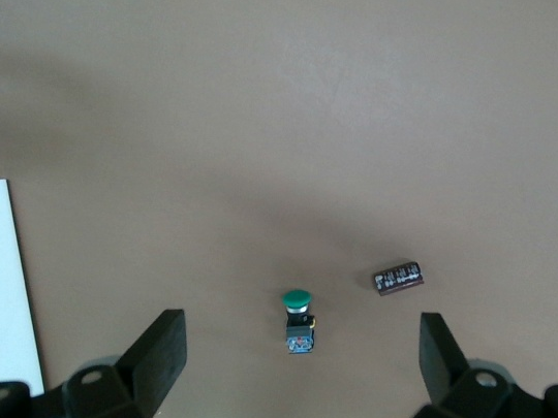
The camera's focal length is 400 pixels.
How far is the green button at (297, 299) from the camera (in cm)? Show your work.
Physical size ~ 3.6 cm
Edge pixels: (283, 299), (310, 299)
Size in pixels = 310 - 283 = 27 px
Distance = focal length * physical size / size in pixels = 400 * 3.6 / 27 = 53.3 cm
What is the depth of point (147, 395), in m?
0.119
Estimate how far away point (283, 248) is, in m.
0.550
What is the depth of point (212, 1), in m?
0.518
